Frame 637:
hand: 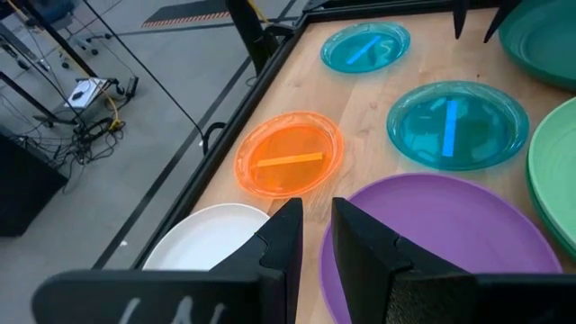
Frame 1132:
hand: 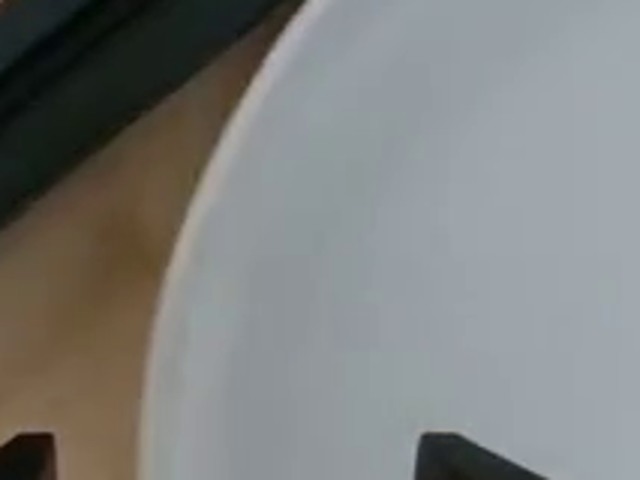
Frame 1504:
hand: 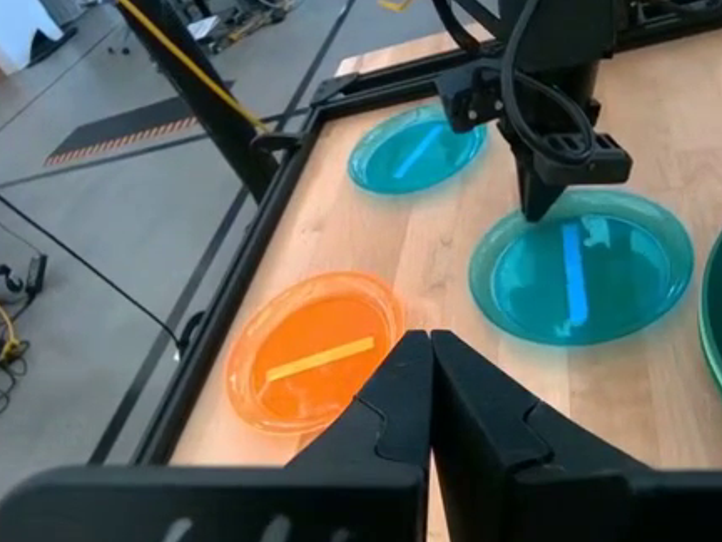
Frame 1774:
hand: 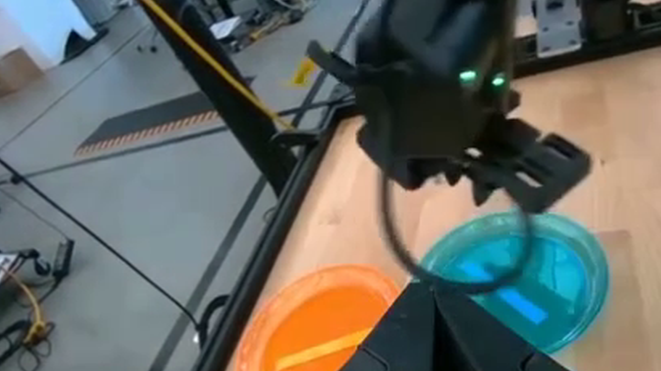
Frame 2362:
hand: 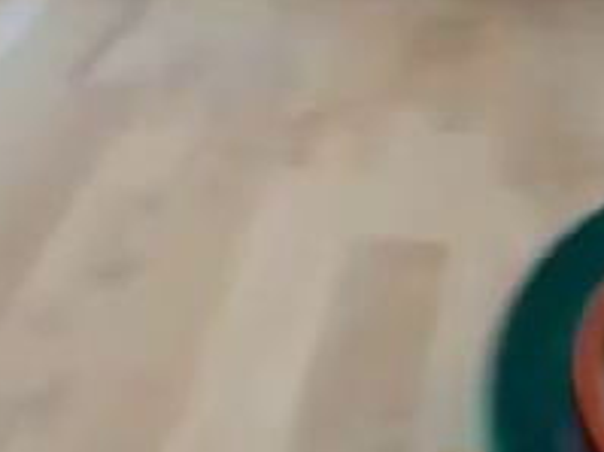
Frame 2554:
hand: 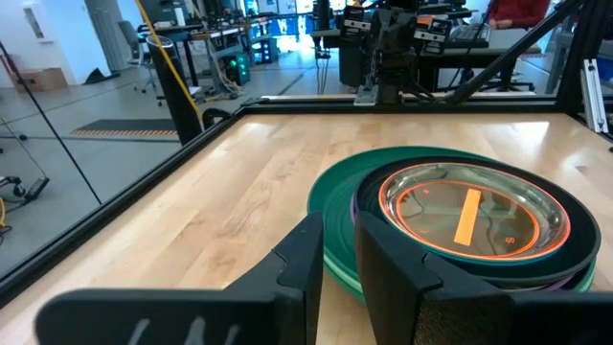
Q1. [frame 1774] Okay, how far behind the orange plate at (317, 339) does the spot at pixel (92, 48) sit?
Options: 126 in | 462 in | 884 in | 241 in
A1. 241 in

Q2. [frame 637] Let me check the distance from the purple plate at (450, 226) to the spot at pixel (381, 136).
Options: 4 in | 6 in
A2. 6 in

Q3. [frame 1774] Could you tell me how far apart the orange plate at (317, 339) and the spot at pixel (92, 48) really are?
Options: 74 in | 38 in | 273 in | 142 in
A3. 273 in

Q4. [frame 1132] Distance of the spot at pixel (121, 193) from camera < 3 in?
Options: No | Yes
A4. No

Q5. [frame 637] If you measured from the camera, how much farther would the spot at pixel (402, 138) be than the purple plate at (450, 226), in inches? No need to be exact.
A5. 3 in

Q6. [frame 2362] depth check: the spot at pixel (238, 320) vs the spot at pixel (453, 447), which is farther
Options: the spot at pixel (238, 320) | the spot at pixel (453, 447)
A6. the spot at pixel (238, 320)

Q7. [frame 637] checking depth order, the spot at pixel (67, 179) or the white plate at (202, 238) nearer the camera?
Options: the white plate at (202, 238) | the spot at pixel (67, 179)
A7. the white plate at (202, 238)

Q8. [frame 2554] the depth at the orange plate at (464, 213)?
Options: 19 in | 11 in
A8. 11 in

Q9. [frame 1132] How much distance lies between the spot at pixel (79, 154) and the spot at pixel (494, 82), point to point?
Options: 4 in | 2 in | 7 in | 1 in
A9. 2 in

